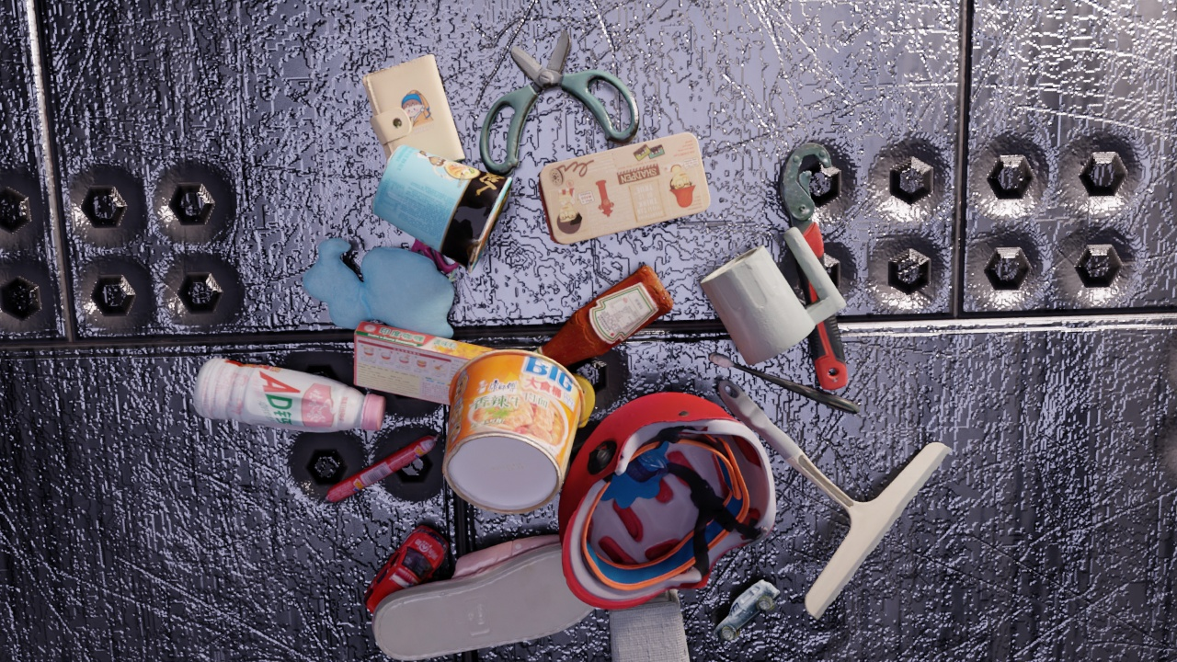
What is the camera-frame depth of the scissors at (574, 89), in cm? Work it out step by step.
Edge pixels: (478, 143), (635, 100)
True size across the line of sight ≈ 17.3 cm
Size in pixels = sqrt((635 - 478)^2 + (143 - 100)^2) = 163 px
Focal length ≈ 840 px
Distance from the camera = focal length * true size / size in pixels = 840 * 17.3 / 163 = 89.2 cm
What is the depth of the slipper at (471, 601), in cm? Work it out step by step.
Edge pixels: (378, 646), (562, 565)
True size across the line of sight ≈ 22.9 cm
Size in pixels = sqrt((562 - 378)^2 + (646 - 565)^2) = 201 px
Distance from the camera = focal length * true size / size in pixels = 840 * 22.9 / 201 = 95.7 cm
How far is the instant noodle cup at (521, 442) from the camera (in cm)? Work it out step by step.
Edge pixels: (512, 350), (512, 513)
True size across the line of sight ≈ 17.1 cm
Size in pixels = 513 - 350 = 163 px
Distance from the camera = focal length * true size / size in pixels = 840 * 17.1 / 163 = 88.1 cm
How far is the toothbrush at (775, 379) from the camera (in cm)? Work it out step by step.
Edge pixels: (708, 356), (859, 411)
True size across the line of sight ≈ 18.0 cm
Size in pixels = sqrt((859 - 708)^2 + (411 - 356)^2) = 161 px
Distance from the camera = focal length * true size / size in pixels = 840 * 18.0 / 161 = 93.9 cm
